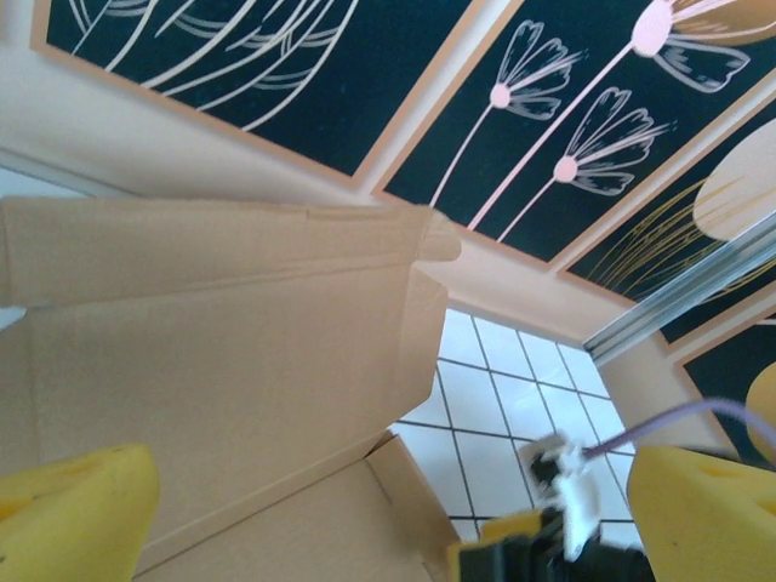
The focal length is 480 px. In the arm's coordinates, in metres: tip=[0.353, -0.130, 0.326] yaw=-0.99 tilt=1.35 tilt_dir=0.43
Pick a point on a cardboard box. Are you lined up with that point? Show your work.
Cardboard box: pixel (251, 340)
Going straight down, the gripper lands: below the image
Gap right in the image ≈ 0.002 m
Gap up in the image ≈ 0.152 m
Image right, in the arm's axes = (cos(yaw), sin(yaw)) = (cos(-0.99), sin(-0.99)) = (0.549, -0.836)
Image up, in the arm's axes = (-sin(yaw), cos(yaw)) = (0.836, 0.549)
Move = gap right · image right + gap up · image up = 0.002 · (0.549, -0.836) + 0.152 · (0.836, 0.549) = (0.128, 0.082) m
New position = tip + move = (0.353, -0.130) + (0.128, 0.082) = (0.481, -0.048) m
Length of the move = √(0.128² + 0.082²) = 0.152 m
Lined up (within 0.02 m)? 0.152 ≥ 0.02, so no
